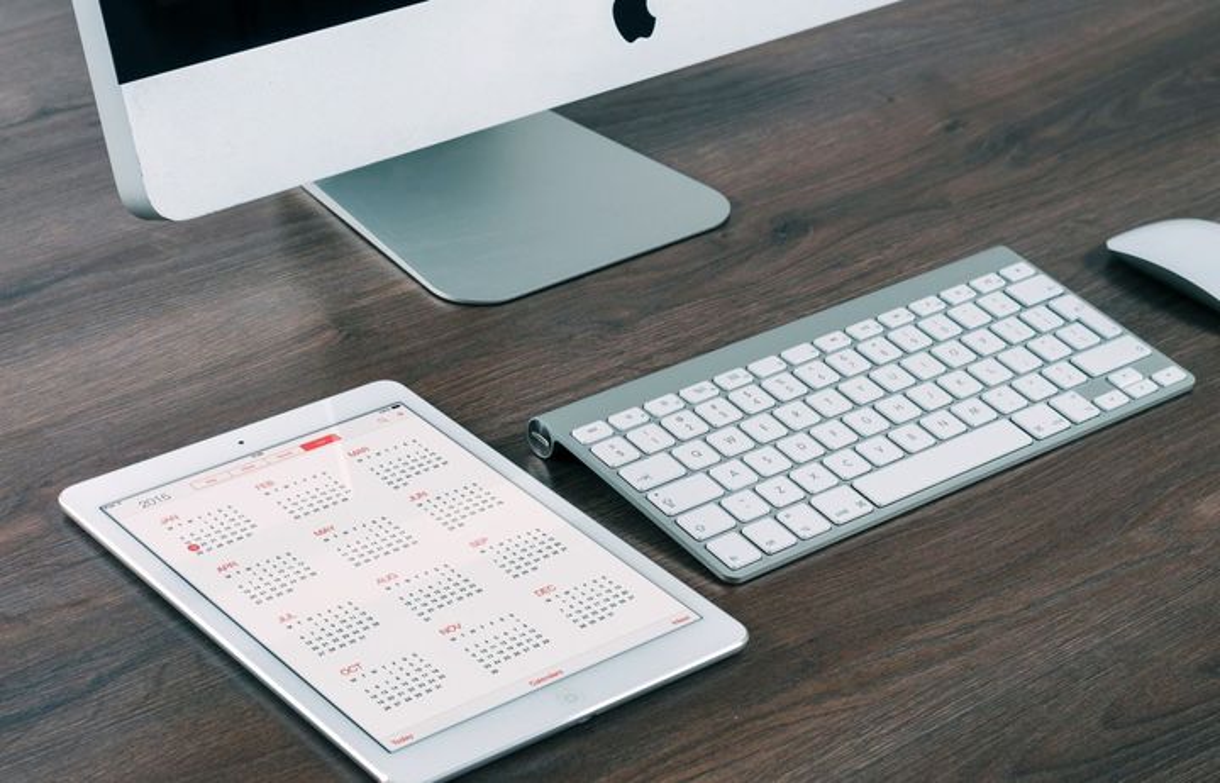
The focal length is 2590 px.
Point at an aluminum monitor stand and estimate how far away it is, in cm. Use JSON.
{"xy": [517, 207], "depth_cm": 136.3}
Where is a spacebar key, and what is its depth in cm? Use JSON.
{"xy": [942, 463], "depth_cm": 115.3}
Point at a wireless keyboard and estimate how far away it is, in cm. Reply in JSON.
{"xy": [859, 410], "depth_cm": 117.8}
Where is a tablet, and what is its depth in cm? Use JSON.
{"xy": [400, 580], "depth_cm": 108.3}
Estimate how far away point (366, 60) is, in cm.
123.6
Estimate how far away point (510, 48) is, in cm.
128.8
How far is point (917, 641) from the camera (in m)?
1.065
